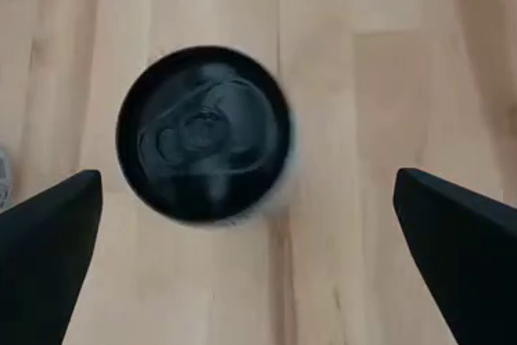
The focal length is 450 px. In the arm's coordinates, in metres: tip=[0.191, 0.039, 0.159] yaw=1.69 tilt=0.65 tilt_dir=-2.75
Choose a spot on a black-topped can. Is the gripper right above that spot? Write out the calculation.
Black-topped can: pixel (204, 126)
Where the gripper would land: (262, 191)
Offset right in the image ~ -0.017 m
Offset up in the image ~ 0.019 m
Image right, in the arm's axes = (cos(yaw), sin(yaw)) = (cos(1.69), sin(1.69)) = (-0.119, 0.993)
Image up, in the arm's axes = (-sin(yaw), cos(yaw)) = (-0.993, -0.119)
Move = offset right * image right + offset up * image up = -0.017 * (-0.119, 0.993) + 0.019 * (-0.993, -0.119) = (-0.017, -0.019) m
Target = tip + move = (0.191, 0.039) + (-0.017, -0.019) = (0.174, 0.020) m
Distance to move = sqrt((-0.017)**2 + (-0.019)**2) = 0.025 m
Lined up (within 0.02 m)? 0.025 >= 0.02, so no
